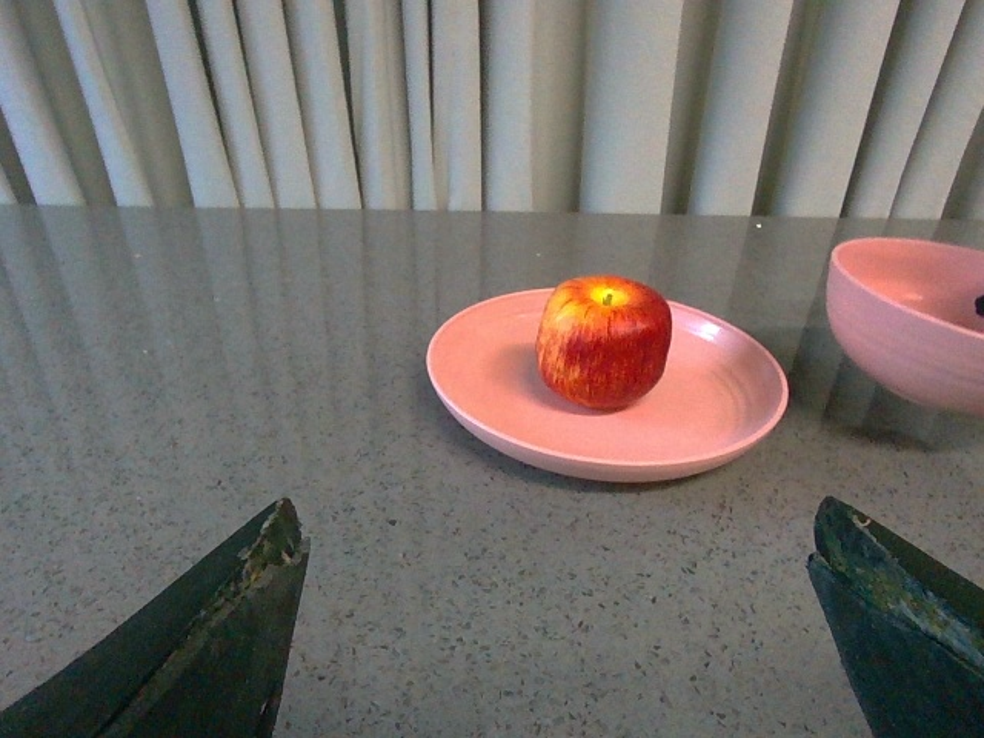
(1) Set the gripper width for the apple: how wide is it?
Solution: 6.8 cm
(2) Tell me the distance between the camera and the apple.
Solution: 29.8 cm
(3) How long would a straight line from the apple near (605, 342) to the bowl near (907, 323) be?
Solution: 13.4 cm
